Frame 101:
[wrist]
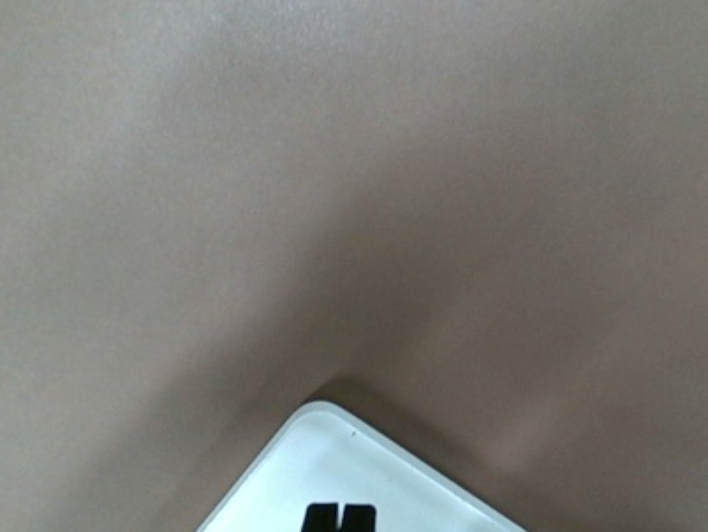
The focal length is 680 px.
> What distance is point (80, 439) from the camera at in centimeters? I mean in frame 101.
22.5
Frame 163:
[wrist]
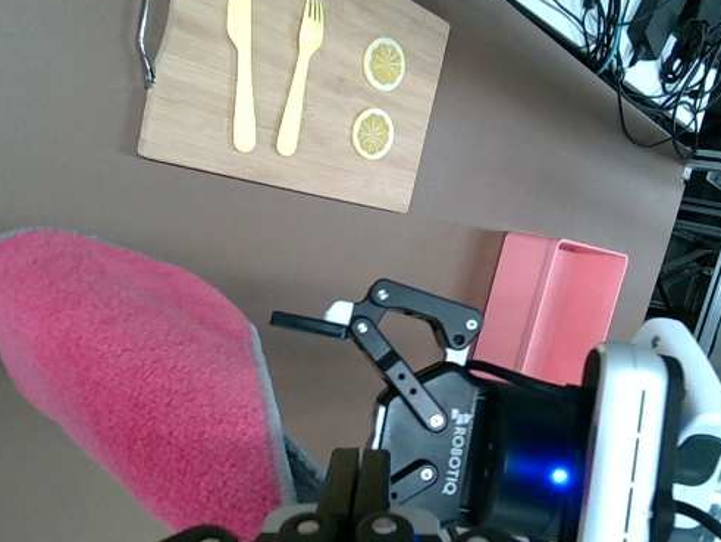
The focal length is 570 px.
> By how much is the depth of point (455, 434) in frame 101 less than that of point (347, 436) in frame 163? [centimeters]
58.6
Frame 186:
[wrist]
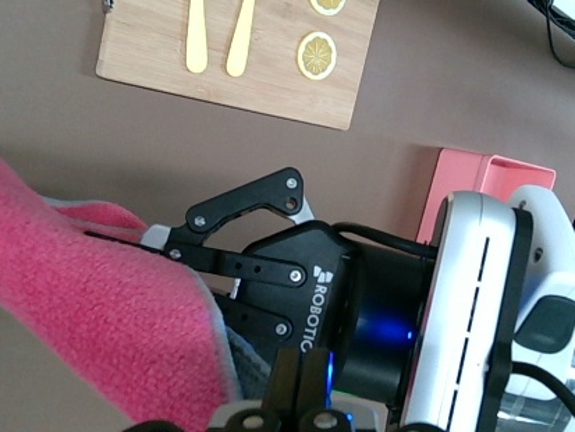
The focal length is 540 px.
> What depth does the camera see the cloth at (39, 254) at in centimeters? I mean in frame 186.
21.8
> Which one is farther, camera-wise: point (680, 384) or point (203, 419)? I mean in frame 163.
point (680, 384)
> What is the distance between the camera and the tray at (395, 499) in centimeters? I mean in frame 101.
23.3
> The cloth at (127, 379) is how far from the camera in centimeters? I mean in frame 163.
20.8
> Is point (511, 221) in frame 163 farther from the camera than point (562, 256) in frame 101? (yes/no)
yes
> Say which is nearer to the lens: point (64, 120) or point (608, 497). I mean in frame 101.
point (64, 120)
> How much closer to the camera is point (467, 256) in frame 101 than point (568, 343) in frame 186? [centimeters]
3.4
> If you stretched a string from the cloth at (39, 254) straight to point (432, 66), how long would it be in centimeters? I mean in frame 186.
76.5
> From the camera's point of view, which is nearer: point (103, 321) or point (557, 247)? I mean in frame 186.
point (103, 321)
